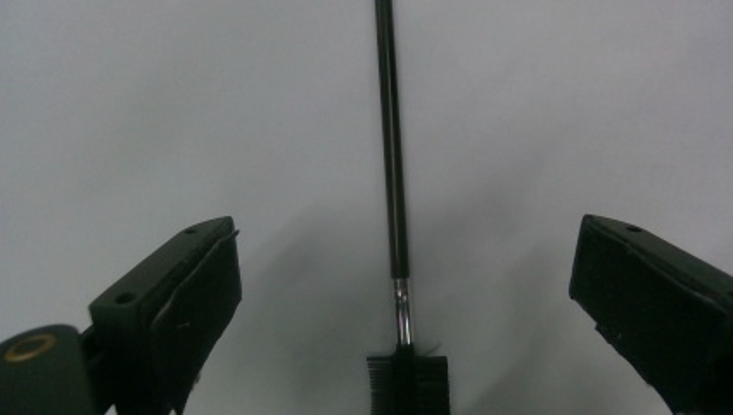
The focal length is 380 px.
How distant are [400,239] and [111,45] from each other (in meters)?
0.118

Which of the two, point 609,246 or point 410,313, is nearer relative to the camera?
point 609,246

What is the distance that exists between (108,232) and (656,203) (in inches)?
7.17

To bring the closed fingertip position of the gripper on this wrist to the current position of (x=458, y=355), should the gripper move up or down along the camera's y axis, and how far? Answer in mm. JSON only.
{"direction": "down", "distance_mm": 41}

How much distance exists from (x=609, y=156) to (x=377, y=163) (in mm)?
76

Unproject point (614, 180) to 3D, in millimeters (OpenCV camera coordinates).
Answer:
(81, -9, 122)

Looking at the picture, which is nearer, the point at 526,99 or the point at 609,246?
the point at 609,246

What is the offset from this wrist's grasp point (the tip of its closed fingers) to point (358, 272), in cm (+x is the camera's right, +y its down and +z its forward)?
(-1.2, 1.4, 1.0)

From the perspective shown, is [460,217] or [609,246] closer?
[609,246]

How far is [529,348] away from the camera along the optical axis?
4.78 inches

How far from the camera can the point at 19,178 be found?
126 millimetres

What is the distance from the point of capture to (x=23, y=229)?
0.412ft

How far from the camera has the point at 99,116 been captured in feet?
0.414

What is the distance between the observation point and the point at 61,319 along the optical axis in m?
0.124

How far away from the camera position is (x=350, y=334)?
123mm

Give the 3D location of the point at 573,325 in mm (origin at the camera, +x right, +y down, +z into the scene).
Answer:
(67, 38, 121)

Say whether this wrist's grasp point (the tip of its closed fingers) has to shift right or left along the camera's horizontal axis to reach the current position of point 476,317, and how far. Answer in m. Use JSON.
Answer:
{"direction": "right", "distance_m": 0.026}

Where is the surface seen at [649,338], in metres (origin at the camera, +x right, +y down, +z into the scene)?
(0.053, 0.025, 0.070)

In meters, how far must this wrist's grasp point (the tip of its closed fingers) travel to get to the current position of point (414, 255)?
0.014

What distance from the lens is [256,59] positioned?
12.6 centimetres

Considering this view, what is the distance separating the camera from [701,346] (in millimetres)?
61

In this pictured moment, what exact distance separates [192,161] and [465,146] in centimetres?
9.1

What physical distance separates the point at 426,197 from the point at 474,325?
4.5 cm

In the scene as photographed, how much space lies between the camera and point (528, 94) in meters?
0.124
